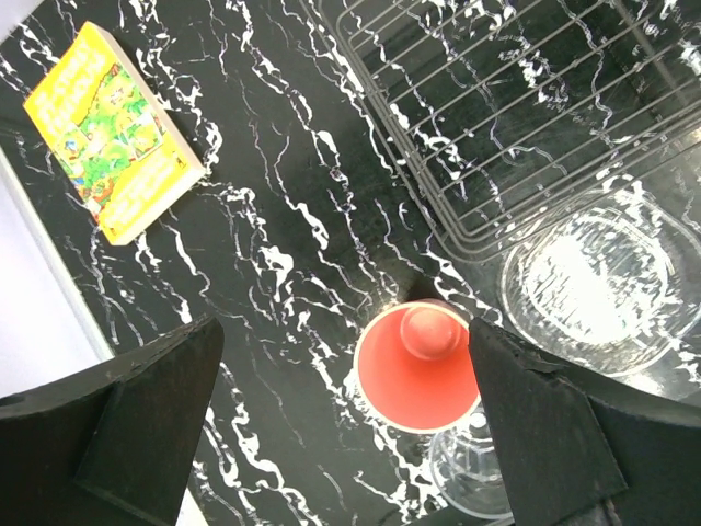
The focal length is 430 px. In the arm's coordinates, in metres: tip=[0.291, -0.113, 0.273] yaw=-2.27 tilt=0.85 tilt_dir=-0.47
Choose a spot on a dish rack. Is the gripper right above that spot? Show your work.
Dish rack: at (509, 109)
Going straight down, the gripper lands at: (416, 276)
Error right in the picture ≈ 0.080 m
Error up in the picture ≈ 0.152 m
Picture right, in the arm's axes = (cos(yaw), sin(yaw)) = (cos(-2.27), sin(-2.27)) = (-0.644, -0.765)
Picture up, in the arm's axes = (-sin(yaw), cos(yaw)) = (0.765, -0.644)
Move = error right × picture right + error up × picture up = 0.080 × (-0.644, -0.765) + 0.152 × (0.765, -0.644) = (0.065, -0.159) m
Goal = tip + move = (0.291, -0.113) + (0.065, -0.159) = (0.356, -0.272) m
Distance to move = √(0.065² + (-0.159)²) = 0.172 m
Lined up (within 0.02 m)? 0.172 ≥ 0.02, so no
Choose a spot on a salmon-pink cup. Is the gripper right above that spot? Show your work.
Salmon-pink cup: at (412, 364)
Going straight down, the gripper lands at: (416, 276)
Error right in the picture ≈ 0.000 m
Error up in the picture ≈ -0.079 m
Picture right, in the arm's axes = (cos(yaw), sin(yaw)) = (cos(-2.27), sin(-2.27)) = (-0.644, -0.765)
Picture up, in the arm's axes = (-sin(yaw), cos(yaw)) = (0.765, -0.644)
Move = error right × picture right + error up × picture up = 0.000 × (-0.644, -0.765) + (-0.079) × (0.765, -0.644) = (-0.060, 0.051) m
Goal = tip + move = (0.291, -0.113) + (-0.060, 0.051) = (0.231, -0.062) m
Distance to move = √((-0.060)² + 0.051²) = 0.079 m
Lined up (within 0.02 m)? 0.079 ≥ 0.02, so no
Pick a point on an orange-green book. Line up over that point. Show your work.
Orange-green book: at (127, 161)
Going straight down, the gripper lands at: (416, 276)
Error right in the picture ≈ -0.302 m
Error up in the picture ≈ 0.114 m
Picture right, in the arm's axes = (cos(yaw), sin(yaw)) = (cos(-2.27), sin(-2.27)) = (-0.644, -0.765)
Picture up, in the arm's axes = (-sin(yaw), cos(yaw)) = (0.765, -0.644)
Move = error right × picture right + error up × picture up = -0.302 × (-0.644, -0.765) + 0.114 × (0.765, -0.644) = (0.282, 0.158) m
Goal = tip + move = (0.291, -0.113) + (0.282, 0.158) = (0.573, 0.045) m
Distance to move = √(0.282² + 0.158²) = 0.323 m
Lined up before the move (within 0.02 m)? 0.323 ≥ 0.02, so no
